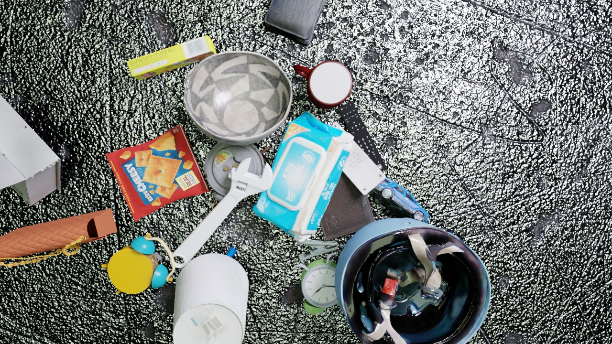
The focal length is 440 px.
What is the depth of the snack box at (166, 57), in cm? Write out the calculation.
Edge pixels: (129, 71), (213, 44)
Actual span ≈ 15.4 cm
Span in pixels = √((213 − 129)² + (71 − 44)²) = 88 px
Distance = focal length × actual span / span in pixels = 440 × 15.4 / 88 = 77.0 cm
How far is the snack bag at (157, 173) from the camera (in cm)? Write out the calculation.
Edge pixels: (120, 188), (194, 156)
Actual span ≈ 14.5 cm
Span in pixels = √((194 − 120)² + (188 − 156)²) = 81 px
Distance = focal length × actual span / span in pixels = 440 × 14.5 / 81 = 78.8 cm
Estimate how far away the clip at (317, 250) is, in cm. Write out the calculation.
Edge pixels: (298, 255), (337, 243)
Actual span ≈ 7.6 cm
Span in pixels = √((337 − 298)² + (255 − 243)²) = 41 px
Distance = focal length × actual span / span in pixels = 440 × 7.6 / 41 = 81.6 cm
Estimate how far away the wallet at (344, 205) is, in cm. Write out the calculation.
Edge pixels: (343, 170), (361, 227)
Actual span ≈ 11.0 cm
Span in pixels = √((361 − 343)² + (227 − 170)²) = 60 px
Distance = focal length × actual span / span in pixels = 440 × 11.0 / 60 = 80.7 cm
